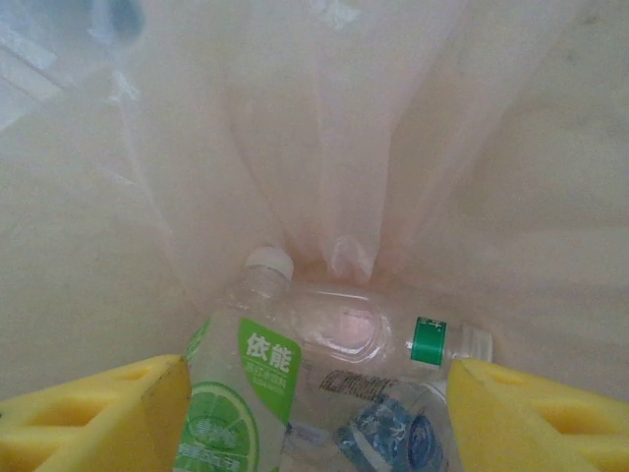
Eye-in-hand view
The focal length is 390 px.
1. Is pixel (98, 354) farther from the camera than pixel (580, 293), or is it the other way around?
Pixel (98, 354)
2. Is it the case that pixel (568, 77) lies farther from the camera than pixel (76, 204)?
No
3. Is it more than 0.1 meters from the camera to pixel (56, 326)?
Yes
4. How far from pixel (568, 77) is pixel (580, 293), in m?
0.084 meters
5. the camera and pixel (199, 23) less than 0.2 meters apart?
Yes
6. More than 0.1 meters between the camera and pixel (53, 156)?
Yes
